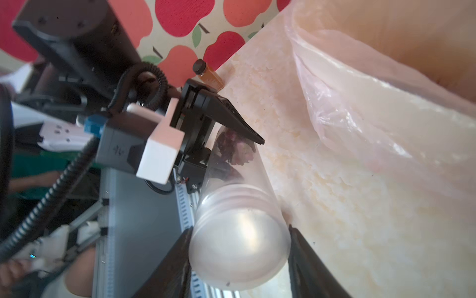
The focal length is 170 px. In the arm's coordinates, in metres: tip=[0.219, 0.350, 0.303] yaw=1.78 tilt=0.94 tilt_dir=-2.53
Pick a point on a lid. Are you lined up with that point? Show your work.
Lid: pixel (239, 242)
Going straight down, the gripper lands at: (308, 222)
Error right in the image ≈ 0.004 m
Error up in the image ≈ 0.000 m
Image right, in the arm's axes = (cos(yaw), sin(yaw)) = (cos(1.78), sin(1.78)) = (-0.208, 0.978)
Image up, in the arm's axes = (-sin(yaw), cos(yaw)) = (-0.978, -0.208)
Move = error right × image right + error up × image up = 0.004 × (-0.208, 0.978) + 0.000 × (-0.978, -0.208) = (-0.001, 0.004) m
Goal = tip + move = (0.219, 0.350) + (-0.001, 0.004) = (0.218, 0.354) m
Distance to move = √((-0.001)² + 0.004²) = 0.004 m
Lined up (within 0.02 m)? 0.004 < 0.02, so yes
